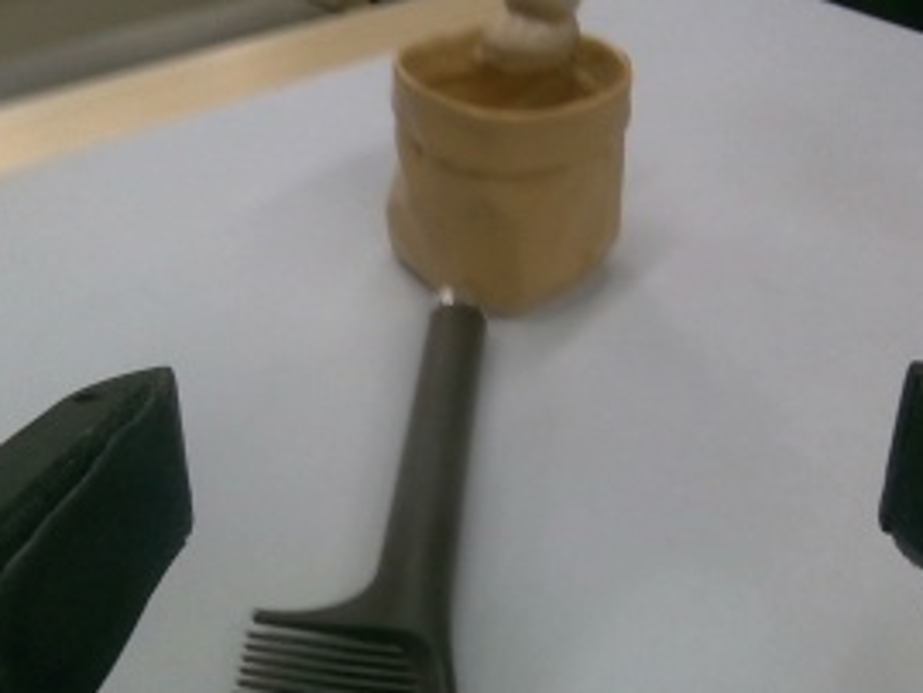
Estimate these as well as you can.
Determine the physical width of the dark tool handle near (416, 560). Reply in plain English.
Width-wise, the dark tool handle near (416, 560) comes in at 1.7 cm.
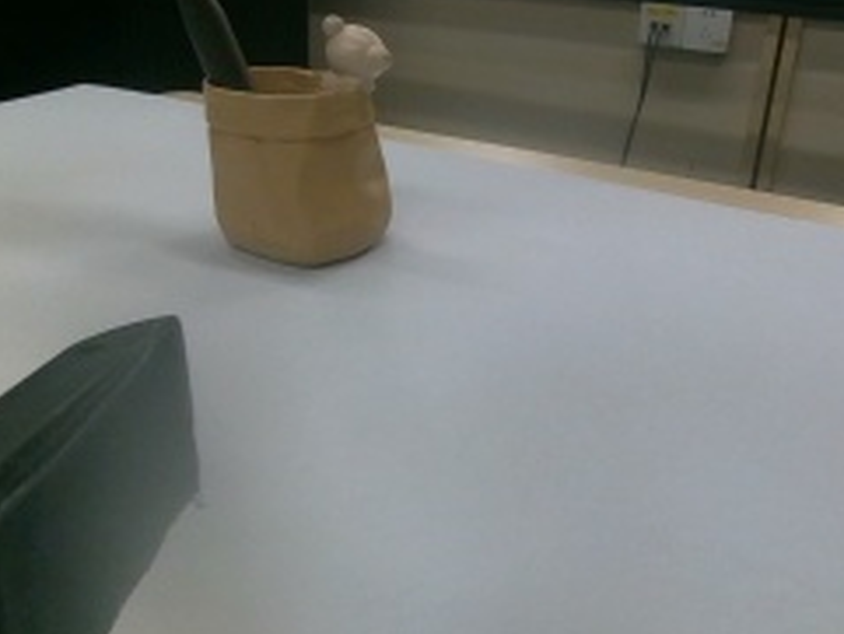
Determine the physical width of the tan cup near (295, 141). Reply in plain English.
Width-wise, the tan cup near (295, 141) comes in at 7.6 cm.
